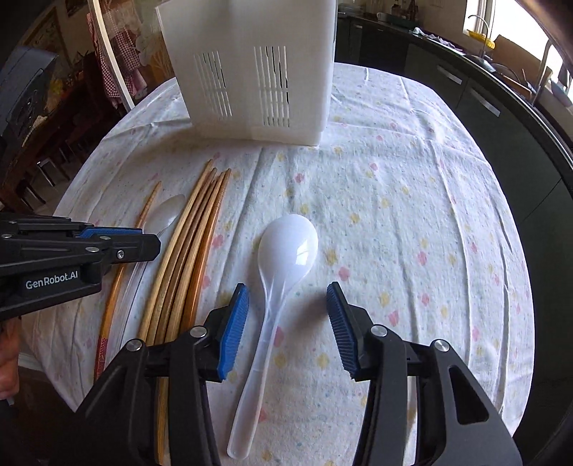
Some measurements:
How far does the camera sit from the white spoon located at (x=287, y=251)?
13.6 cm

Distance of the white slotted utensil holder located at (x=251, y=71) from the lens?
13.4 cm

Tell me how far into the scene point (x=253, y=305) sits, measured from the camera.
12.7 cm

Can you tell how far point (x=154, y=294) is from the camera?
12.8 cm

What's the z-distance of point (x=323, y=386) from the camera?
10.1 cm

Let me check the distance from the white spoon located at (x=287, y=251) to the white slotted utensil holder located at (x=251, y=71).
13.8 cm

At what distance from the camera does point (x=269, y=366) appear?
10.9 cm

